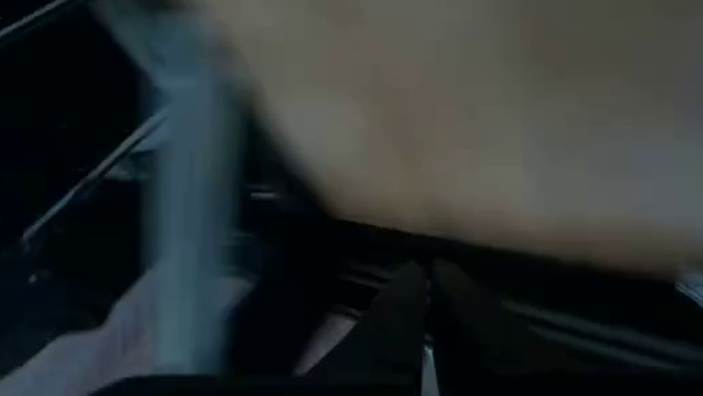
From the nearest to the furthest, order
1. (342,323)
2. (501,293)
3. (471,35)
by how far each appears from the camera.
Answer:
(471,35)
(501,293)
(342,323)

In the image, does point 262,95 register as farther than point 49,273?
No

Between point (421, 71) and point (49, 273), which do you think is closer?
point (421, 71)

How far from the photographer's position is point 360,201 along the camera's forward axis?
0.185m

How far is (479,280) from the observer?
6.33 inches

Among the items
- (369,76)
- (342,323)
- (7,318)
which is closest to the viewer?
(369,76)

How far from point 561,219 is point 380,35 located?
7.4cm

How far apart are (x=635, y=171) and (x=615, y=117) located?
0.017 m

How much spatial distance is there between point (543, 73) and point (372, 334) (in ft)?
0.221

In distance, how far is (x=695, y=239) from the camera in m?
0.107

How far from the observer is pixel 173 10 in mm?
148

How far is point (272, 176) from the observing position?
7.71 inches

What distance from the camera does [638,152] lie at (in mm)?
96

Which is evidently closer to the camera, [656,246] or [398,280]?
[398,280]

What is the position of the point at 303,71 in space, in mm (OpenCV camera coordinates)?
(-15, -39, 137)

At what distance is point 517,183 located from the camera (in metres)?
0.126

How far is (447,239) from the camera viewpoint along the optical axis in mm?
172

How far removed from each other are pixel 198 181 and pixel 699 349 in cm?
17.1

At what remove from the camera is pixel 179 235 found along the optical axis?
168 mm

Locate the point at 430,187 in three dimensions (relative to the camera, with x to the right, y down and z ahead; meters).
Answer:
(0.027, -0.003, 0.151)

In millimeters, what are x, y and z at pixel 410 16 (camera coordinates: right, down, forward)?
(14, -42, 101)

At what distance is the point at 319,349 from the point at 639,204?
0.145m

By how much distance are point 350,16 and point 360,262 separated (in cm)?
11.6
